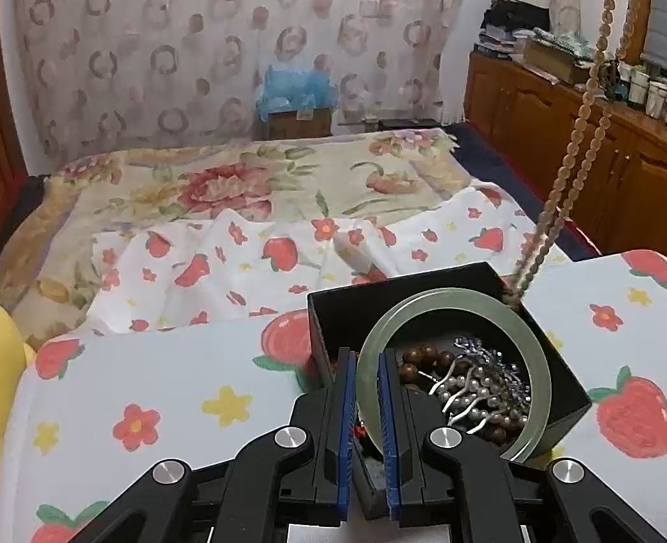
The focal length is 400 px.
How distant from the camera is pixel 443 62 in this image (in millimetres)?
1926

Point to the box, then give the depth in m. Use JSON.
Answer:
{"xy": [572, 392], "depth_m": 0.185}

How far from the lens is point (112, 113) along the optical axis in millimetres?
1656

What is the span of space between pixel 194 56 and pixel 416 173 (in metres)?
1.277

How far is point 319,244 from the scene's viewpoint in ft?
2.602

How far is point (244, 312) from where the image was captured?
2.128ft

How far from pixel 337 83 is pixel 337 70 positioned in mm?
70

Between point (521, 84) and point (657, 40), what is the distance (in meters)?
0.771

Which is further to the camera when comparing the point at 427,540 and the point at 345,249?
the point at 345,249

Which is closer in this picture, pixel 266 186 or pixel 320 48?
pixel 266 186

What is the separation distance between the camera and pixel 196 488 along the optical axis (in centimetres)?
6.9

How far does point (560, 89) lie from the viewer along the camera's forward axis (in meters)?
1.338

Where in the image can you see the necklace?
(592, 94)

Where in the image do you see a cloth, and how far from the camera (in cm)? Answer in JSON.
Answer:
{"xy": [187, 404], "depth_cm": 24.2}

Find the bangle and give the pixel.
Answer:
[522, 339]

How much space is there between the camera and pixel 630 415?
0.708ft

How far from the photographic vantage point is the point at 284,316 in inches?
11.97

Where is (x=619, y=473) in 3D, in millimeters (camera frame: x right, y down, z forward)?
(185, 136, 185)

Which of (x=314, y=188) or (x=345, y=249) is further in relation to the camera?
(x=314, y=188)

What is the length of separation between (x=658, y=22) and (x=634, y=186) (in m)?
0.940

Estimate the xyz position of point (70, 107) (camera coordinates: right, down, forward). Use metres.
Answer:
(-1.364, -0.812, 1.558)
